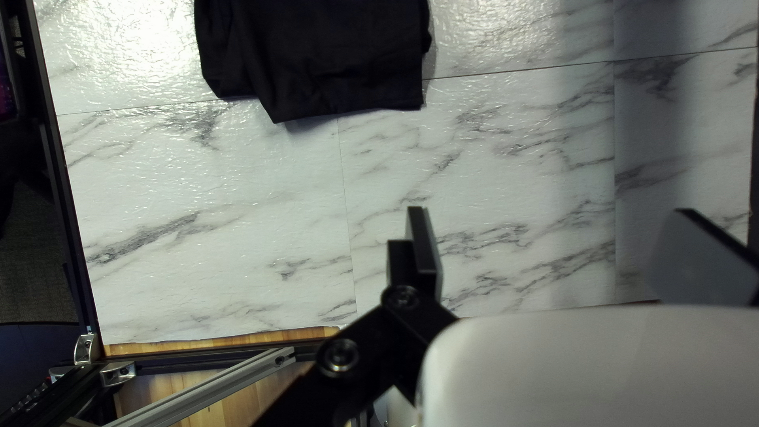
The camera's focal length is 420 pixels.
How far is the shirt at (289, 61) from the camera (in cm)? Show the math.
True size: about 23.6 cm
Opposite edges: (201, 61), (421, 61)
Apparent size = 421 - 201 = 220 px
Distance = focal length * true size / apparent size = 420 * 23.6 / 220 = 45.1 cm
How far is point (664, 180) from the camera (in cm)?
47.2
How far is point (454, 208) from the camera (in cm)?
47.6
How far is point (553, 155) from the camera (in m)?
0.468
